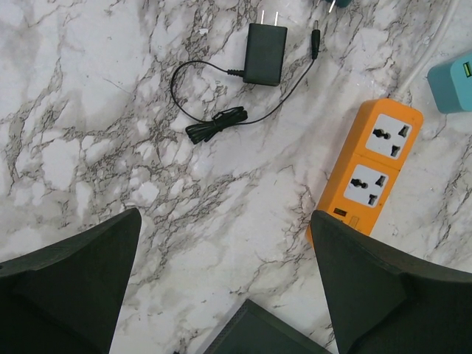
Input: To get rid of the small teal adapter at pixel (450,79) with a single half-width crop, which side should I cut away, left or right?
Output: Right.
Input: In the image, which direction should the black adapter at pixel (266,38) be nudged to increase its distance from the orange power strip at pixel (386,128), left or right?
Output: Left.
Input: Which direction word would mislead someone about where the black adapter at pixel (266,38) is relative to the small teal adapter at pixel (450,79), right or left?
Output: Right.
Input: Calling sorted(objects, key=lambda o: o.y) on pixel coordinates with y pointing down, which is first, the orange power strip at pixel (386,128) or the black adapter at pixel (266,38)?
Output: The black adapter.
